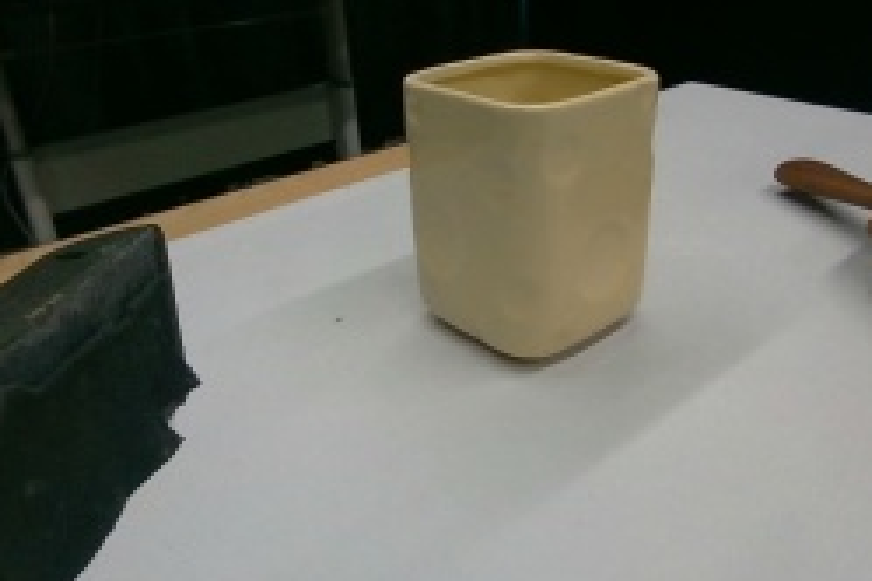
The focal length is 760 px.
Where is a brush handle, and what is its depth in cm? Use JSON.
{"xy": [807, 173], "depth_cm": 44.4}
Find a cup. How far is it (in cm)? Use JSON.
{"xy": [530, 120], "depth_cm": 26.2}
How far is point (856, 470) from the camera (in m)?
0.26
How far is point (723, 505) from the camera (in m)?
0.24
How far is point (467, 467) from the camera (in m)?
0.26
